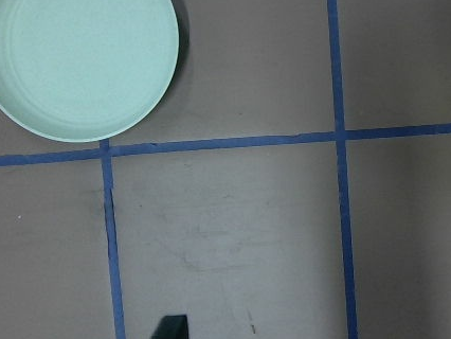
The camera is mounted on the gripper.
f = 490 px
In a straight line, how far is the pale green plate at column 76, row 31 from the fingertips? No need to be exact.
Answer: 44 cm
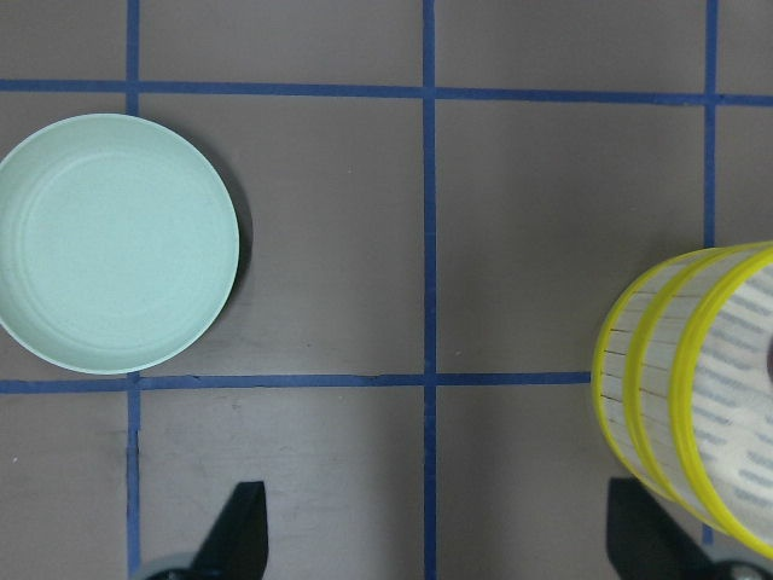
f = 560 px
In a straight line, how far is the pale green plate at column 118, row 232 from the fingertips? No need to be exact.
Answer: 38 cm
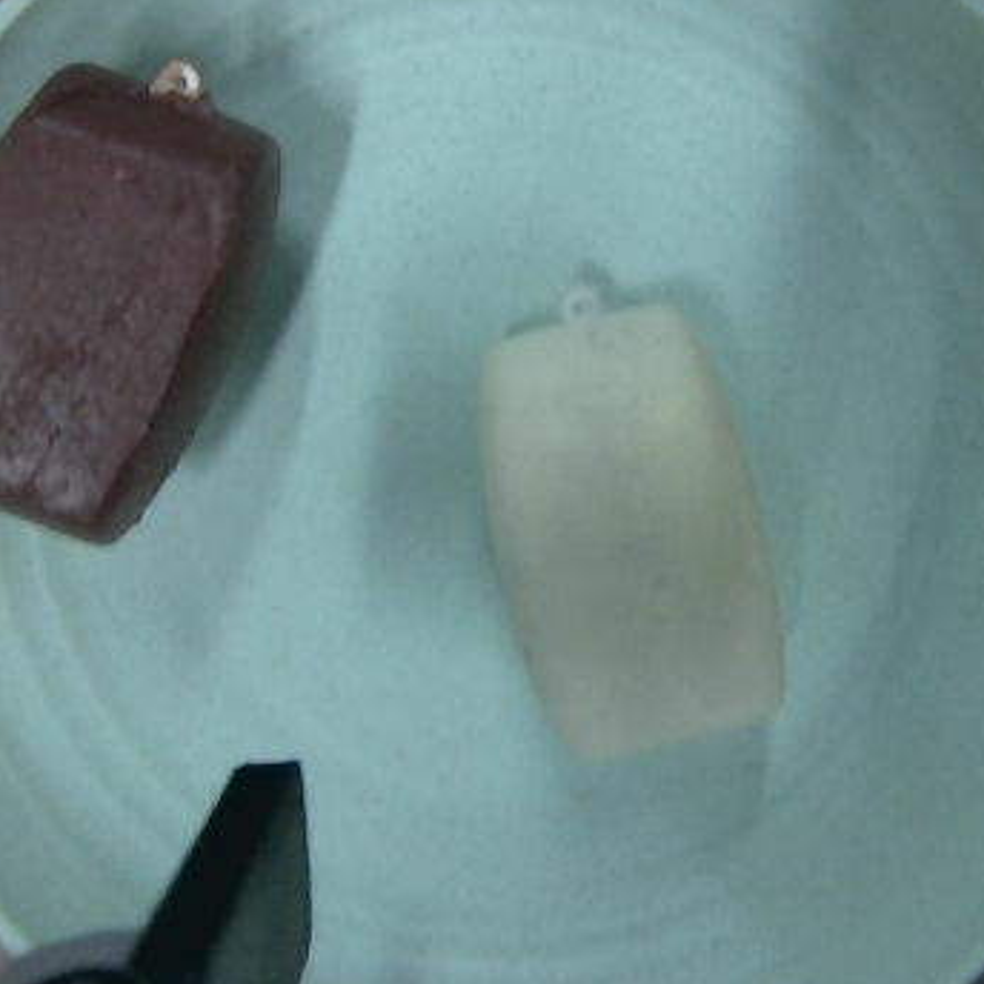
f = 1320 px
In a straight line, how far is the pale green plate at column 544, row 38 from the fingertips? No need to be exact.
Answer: 11 cm
